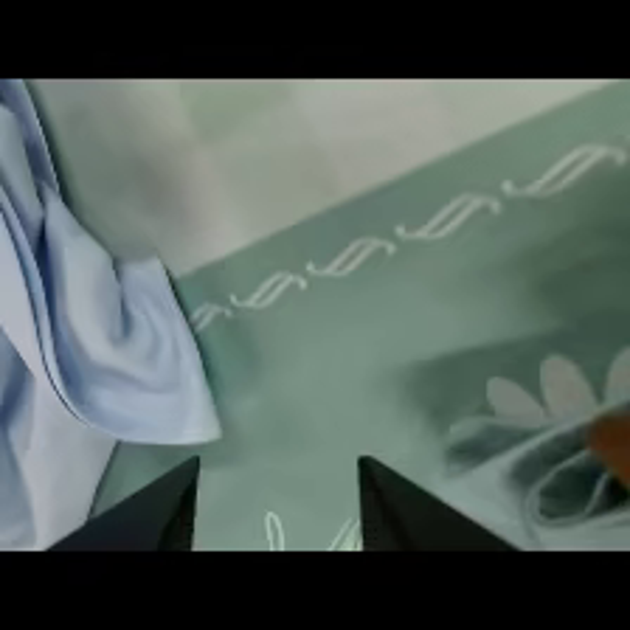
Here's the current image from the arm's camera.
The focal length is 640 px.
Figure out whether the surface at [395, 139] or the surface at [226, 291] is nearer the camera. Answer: surface at [395, 139]
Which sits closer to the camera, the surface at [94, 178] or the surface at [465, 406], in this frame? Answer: surface at [465, 406]
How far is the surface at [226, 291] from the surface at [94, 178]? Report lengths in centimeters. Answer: 7.5
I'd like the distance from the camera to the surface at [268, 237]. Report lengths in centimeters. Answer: 23.7
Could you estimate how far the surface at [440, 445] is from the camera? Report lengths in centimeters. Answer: 23.3
